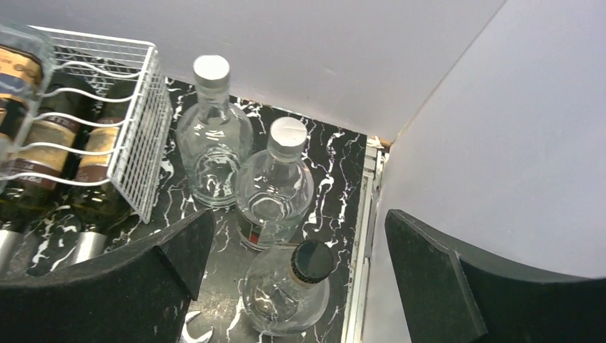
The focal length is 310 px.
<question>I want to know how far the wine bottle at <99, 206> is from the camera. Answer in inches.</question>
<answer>I'd say 14.9 in.</answer>
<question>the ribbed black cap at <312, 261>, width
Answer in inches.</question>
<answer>It measures about 1.1 in.</answer>
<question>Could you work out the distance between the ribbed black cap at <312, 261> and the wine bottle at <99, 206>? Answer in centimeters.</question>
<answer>My estimate is 31.1 cm.</answer>
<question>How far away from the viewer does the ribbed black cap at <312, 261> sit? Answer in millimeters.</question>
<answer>It's roughly 207 mm from the lens.</answer>
